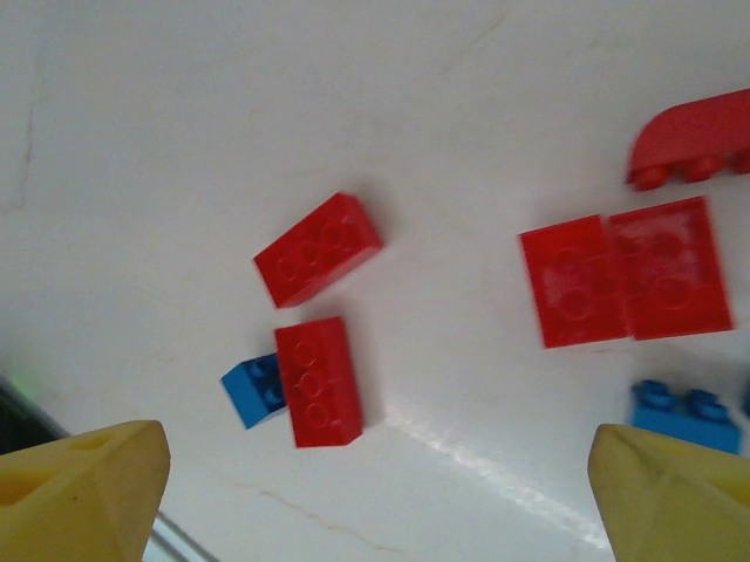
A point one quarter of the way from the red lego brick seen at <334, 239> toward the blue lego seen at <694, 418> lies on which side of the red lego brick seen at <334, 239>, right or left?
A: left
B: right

B: right

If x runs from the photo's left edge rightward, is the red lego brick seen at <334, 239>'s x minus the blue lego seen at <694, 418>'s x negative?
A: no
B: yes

B: yes

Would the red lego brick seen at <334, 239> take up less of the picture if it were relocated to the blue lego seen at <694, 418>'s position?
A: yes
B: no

B: no

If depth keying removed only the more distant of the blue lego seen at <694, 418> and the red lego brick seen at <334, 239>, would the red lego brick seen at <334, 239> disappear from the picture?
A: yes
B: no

A: yes

